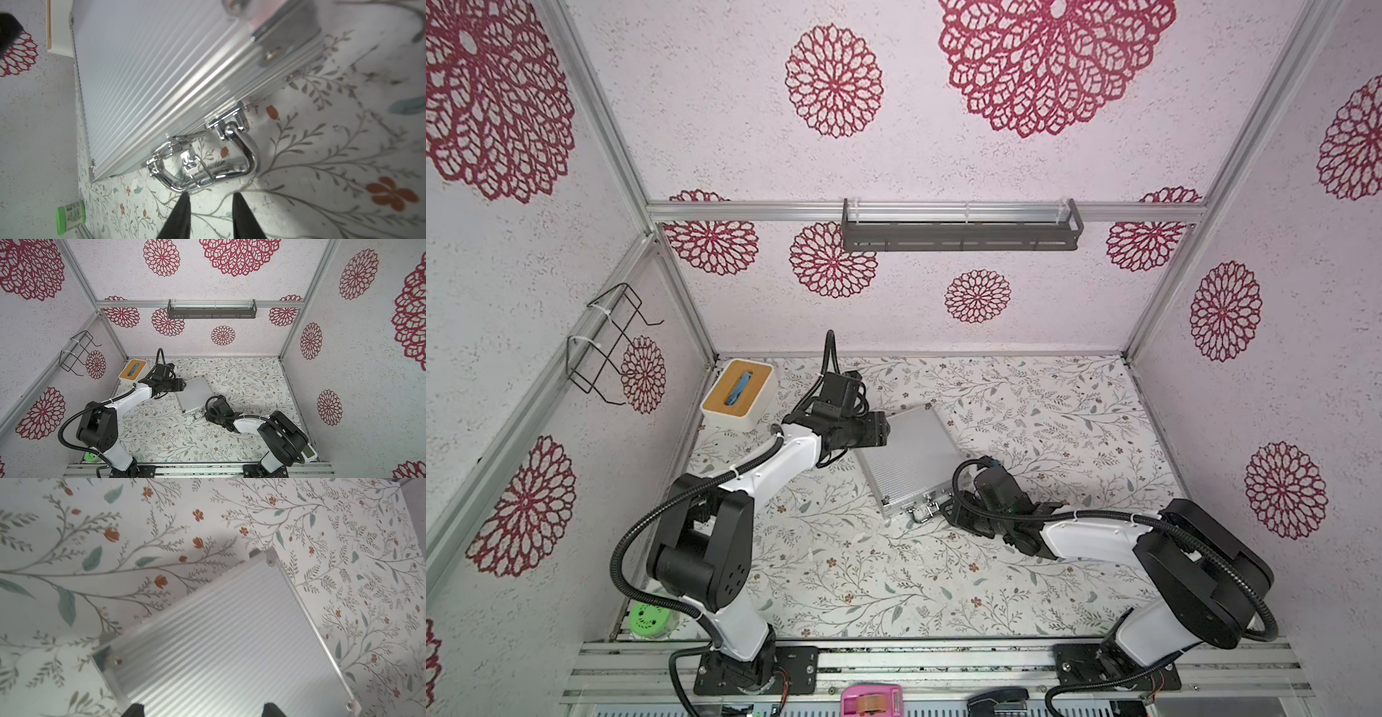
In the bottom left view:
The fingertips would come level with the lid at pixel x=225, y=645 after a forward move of 72 millimeters.
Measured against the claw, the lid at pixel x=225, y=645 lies right.
